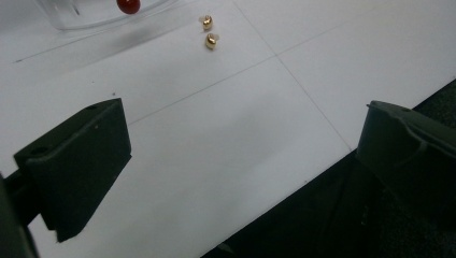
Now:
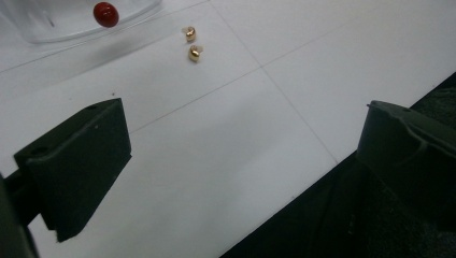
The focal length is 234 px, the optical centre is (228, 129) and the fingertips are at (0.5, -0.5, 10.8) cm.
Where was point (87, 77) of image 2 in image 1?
[109, 62]
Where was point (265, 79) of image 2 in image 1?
[279, 67]
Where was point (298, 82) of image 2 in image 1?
[313, 70]
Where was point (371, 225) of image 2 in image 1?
[385, 214]
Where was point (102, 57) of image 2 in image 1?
[123, 44]
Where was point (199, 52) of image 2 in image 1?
[216, 40]
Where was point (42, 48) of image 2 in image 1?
[68, 35]
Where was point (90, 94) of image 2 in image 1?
[112, 77]
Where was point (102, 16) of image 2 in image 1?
[125, 3]
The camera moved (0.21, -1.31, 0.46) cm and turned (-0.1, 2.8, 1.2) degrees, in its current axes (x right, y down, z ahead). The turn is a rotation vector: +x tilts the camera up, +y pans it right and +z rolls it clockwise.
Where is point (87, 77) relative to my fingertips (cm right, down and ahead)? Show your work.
In image 1: (109, 62)
Lens distortion: small
With the camera's turn undone = (109, 62) rotated by (0.1, -2.8, -1.2) degrees = (93, 62)
Shift in y = 62 - 77 = -15 px
Pixels from centre = 62 - 129 = -67 px
Depth = (focal length × move down - pixels from centre × move ahead) / shift = (234 × (-1.31) - (-67) × 0.46) / (-15) = (-306.54 - (-30.82)) / (-15) = -275.72 / (-15) = 18.4 cm
Right of the camera = (x - centre x) × depth / focal length = (87 - 228) × 18.4 / 234 = -11.1 cm
Down from the camera = (y - centre y) × depth / focal length = (77 - 129) × 18.4 / 234 = -4.1 cm
Offset = (right, down, depth) - fingertips = (-11.1, -4.1, 18.4) - (0.5, -0.5, 10.8) = (-11.6, -3.6, 7.6) cm
Is that point where the fingertips would close? no
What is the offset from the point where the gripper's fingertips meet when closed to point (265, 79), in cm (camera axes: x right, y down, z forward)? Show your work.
In image 1: (279, 67)
Lens distortion: small
With the camera's turn undone = (279, 67) rotated by (0.1, -2.8, -1.2) degrees = (266, 66)
Shift in y = 66 - 79 = -13 px
Pixels from centre = 66 - 129 = -63 px
Depth = (focal length × move down - pixels from centre × move ahead) / shift = (234 × (-1.31) - (-63) × 0.46) / (-13) = (-306.54 - (-28.98)) / (-13) = -277.56 / (-13) = 21.4 cm
Right of the camera = (x - centre x) × depth / focal length = (265 - 228) × 21.4 / 234 = 3.4 cm
Down from the camera = (y - centre y) × depth / focal length = (79 - 129) × 21.4 / 234 = -4.6 cm
Offset = (right, down, depth) - fingertips = (3.4, -4.6, 21.4) - (0.5, -0.5, 10.8) = (2.9, -4.1, 10.6) cm
Is that point where the fingertips would close? no
